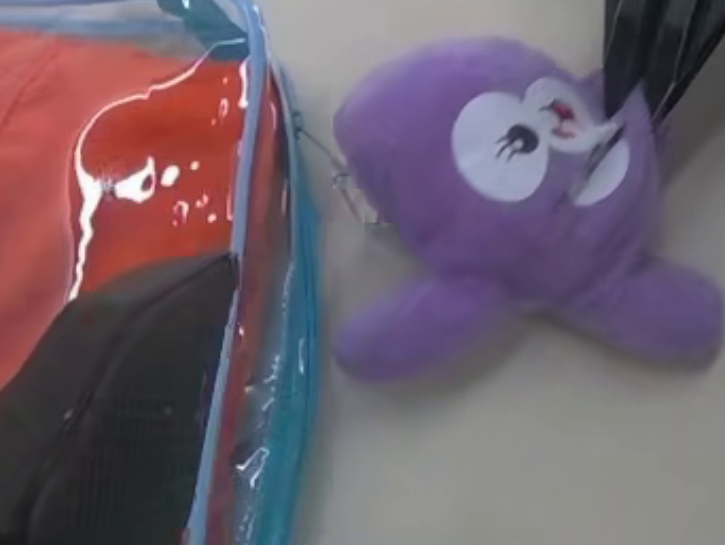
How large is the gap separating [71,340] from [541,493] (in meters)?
0.141

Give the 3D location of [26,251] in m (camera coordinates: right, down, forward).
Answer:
(-0.081, -0.005, 0.213)

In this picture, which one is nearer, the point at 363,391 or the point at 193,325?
the point at 193,325

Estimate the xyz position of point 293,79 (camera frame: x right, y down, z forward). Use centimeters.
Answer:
(-1.9, -5.4, 23.3)

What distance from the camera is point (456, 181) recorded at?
200 mm

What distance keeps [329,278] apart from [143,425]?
0.139 metres

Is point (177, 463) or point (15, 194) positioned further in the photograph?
point (15, 194)

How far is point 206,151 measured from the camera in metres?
0.210

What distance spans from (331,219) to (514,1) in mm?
80

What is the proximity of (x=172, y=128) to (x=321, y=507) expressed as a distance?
0.100m

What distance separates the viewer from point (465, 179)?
0.654 ft

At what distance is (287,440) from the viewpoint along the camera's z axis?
0.676ft

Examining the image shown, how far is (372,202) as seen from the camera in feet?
0.696

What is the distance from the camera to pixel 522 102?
0.200 m

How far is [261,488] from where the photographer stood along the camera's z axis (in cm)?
20.4

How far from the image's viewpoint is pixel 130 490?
7.4 centimetres

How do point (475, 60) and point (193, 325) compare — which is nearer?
point (193, 325)

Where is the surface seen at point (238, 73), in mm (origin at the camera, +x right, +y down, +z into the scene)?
(-31, -51, 214)

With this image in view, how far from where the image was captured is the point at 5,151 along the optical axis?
22.1 centimetres

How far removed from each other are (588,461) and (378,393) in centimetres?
5.2

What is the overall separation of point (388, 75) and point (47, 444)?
0.159m
